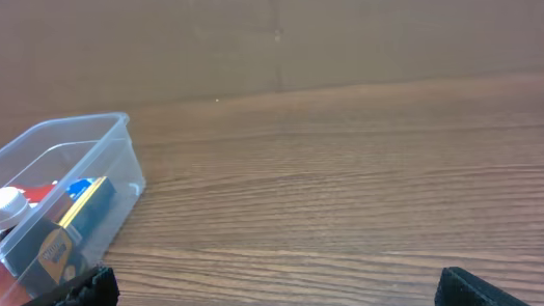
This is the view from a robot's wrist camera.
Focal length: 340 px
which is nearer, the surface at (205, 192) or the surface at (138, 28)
the surface at (205, 192)
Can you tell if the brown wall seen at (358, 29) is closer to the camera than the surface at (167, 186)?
no
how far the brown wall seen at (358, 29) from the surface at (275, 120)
20.4 centimetres
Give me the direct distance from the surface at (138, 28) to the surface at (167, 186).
35.1 centimetres
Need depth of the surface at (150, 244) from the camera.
35.2 centimetres
